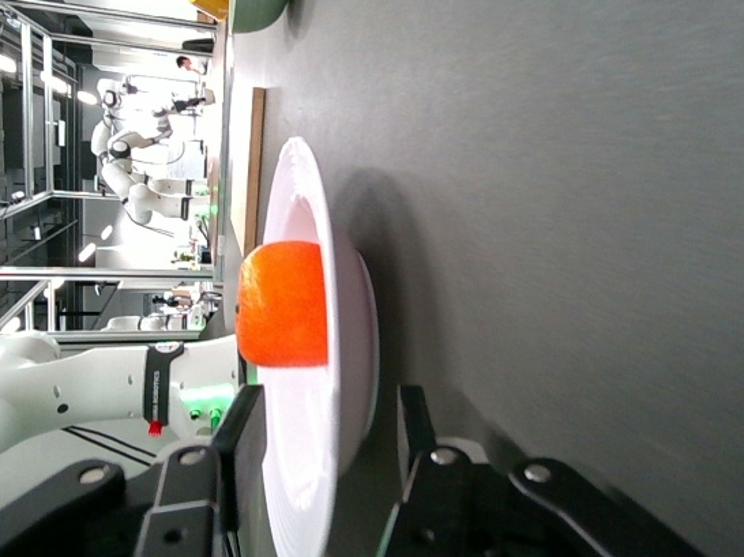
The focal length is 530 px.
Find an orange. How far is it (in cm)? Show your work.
Position in the image: (284, 304)
Opposite edges: (278, 242), (283, 367)
Size in pixels = sqrt((283 - 278)^2 + (367 - 242)^2) = 125 px
Physical size ≈ 6.2 cm
Depth = focal length * physical size / size in pixels = 530 * 6.2 / 125 = 26.3 cm
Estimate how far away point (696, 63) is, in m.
0.093
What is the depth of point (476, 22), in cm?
16.8
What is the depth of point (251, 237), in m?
0.738
